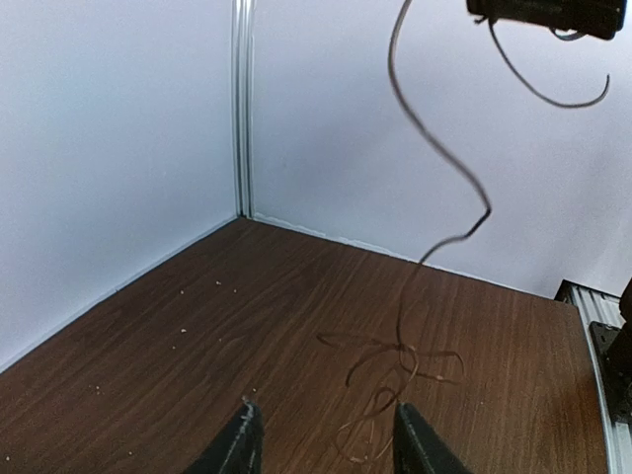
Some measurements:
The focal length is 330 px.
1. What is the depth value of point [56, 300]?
381 millimeters
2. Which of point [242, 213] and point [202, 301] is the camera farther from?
point [242, 213]
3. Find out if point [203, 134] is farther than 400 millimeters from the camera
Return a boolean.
true
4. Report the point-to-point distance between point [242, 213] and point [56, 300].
464 millimeters
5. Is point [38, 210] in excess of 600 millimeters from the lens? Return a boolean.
false
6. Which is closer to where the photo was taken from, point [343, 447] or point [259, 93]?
point [343, 447]
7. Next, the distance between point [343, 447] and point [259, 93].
645 millimeters
